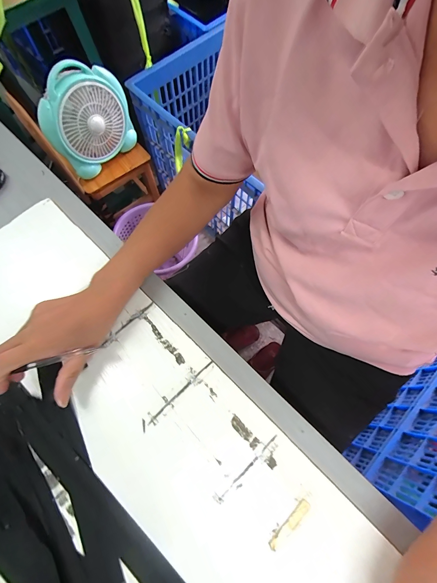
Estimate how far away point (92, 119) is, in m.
0.721
